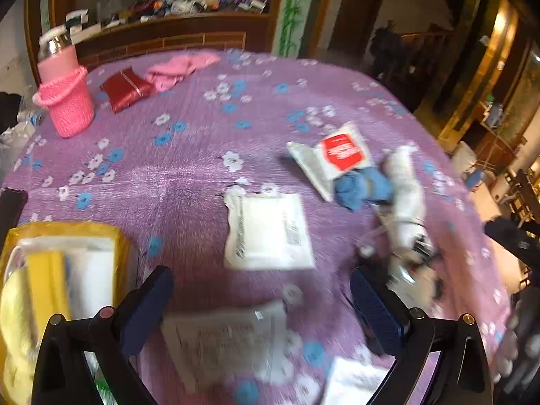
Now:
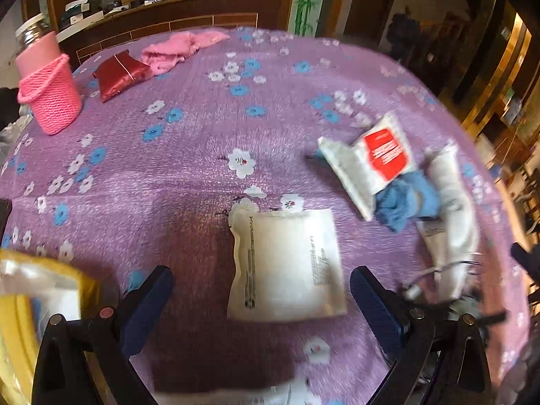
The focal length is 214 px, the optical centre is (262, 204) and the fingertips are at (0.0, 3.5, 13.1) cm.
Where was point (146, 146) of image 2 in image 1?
[158, 149]
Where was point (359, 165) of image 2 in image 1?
[317, 160]
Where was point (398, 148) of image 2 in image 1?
[354, 149]
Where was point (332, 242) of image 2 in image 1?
[300, 216]
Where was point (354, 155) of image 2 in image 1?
[314, 153]
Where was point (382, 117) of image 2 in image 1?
[342, 125]
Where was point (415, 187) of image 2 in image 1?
[366, 176]
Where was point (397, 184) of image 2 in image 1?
[349, 173]
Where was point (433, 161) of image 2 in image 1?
[388, 158]
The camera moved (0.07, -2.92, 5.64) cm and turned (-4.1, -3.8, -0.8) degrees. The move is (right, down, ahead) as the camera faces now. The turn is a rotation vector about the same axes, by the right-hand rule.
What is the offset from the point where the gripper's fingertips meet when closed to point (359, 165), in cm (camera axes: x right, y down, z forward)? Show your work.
In image 1: (317, 160)
Lens distortion: too large to triangulate
Depth ≈ 13.8 cm
Right of the camera ≈ 6.9 cm
Down from the camera ≈ -2.8 cm
From the fingertips = (right, down, depth) − fingertips = (6.9, -2.8, 13.8) − (0.0, 3.5, 13.1) = (6.9, -6.3, 0.7) cm
Would the fingertips close on that exact spot? no
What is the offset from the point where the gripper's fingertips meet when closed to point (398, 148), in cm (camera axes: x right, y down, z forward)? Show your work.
In image 1: (354, 149)
Lens distortion: too large to triangulate
Depth ≈ 16.8 cm
Right of the camera ≈ 12.9 cm
Down from the camera ≈ -5.3 cm
From the fingertips = (right, down, depth) − fingertips = (12.9, -5.3, 16.8) − (0.0, 3.5, 13.1) = (12.9, -8.8, 3.7) cm
Would the fingertips close on that exact spot? no
